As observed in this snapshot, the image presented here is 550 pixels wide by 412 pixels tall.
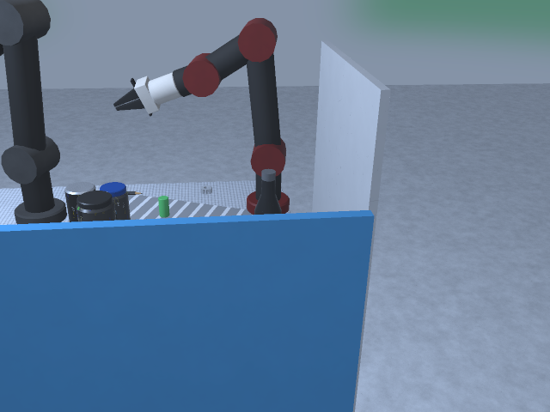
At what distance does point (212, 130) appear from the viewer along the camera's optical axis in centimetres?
450.6

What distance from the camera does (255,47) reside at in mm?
1339

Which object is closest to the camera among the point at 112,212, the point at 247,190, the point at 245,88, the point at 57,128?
the point at 112,212

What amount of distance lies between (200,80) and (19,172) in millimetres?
498

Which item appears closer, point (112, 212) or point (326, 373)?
point (326, 373)

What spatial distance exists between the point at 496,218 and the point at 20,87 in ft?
8.696

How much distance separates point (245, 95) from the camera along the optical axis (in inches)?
215.90

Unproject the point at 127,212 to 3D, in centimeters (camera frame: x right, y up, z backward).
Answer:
(-36.8, -1.6, -141.4)

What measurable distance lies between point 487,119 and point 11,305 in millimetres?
4763

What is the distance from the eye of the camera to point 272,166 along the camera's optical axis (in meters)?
1.467

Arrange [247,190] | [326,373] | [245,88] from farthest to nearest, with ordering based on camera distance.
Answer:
1. [245,88]
2. [247,190]
3. [326,373]

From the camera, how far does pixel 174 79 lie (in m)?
1.405

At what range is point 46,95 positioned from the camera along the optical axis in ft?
17.473

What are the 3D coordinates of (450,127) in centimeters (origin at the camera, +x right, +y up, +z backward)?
(146.1, 65.4, -470.5)

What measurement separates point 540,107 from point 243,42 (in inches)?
187.95

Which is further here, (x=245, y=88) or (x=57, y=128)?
(x=245, y=88)

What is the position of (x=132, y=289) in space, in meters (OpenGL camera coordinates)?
(-0.211, -0.124, -0.837)

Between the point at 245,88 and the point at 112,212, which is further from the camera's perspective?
the point at 245,88

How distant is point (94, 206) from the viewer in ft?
4.039

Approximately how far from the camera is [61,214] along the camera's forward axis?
4.819 feet

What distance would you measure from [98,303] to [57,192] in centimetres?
90.5

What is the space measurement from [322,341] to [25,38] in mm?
922

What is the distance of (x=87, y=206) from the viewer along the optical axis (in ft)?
4.037
